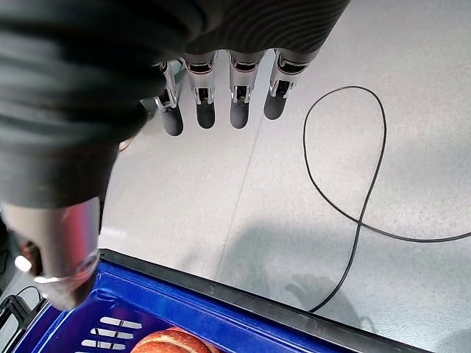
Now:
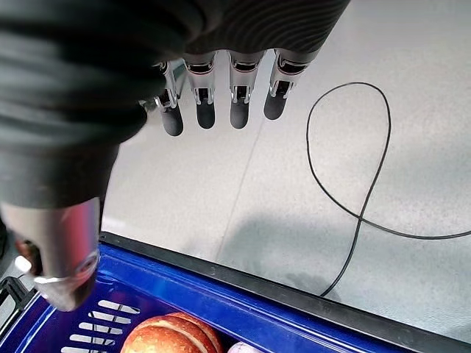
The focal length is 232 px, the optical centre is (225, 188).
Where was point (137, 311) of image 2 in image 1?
[139, 326]
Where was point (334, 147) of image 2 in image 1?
[331, 152]
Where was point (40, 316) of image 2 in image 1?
[42, 336]
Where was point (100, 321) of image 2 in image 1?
[102, 337]
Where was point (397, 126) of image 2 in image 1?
[393, 129]
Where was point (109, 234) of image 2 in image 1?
[109, 252]
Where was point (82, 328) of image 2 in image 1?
[85, 345]
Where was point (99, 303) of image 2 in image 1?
[101, 320]
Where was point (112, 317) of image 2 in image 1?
[114, 333]
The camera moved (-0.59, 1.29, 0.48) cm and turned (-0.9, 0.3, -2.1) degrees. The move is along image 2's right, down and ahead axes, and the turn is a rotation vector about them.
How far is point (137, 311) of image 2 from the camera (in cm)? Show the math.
In image 1: (139, 326)
Lens distortion: small
Corrected for the turn = (139, 326) rotated by (0.9, -0.3, 2.1) degrees = (133, 318)
Shift in y = 318 - 311 = 7 px, too small to triangulate
Depth: about 28.1 cm
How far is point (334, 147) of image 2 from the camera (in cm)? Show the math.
In image 1: (331, 152)
Lens distortion: small
Corrected for the turn = (331, 152) rotated by (0.9, -0.3, 2.1) degrees = (331, 152)
Shift in y = 152 - 147 = 5 px, too small to triangulate
Depth: about 65.1 cm
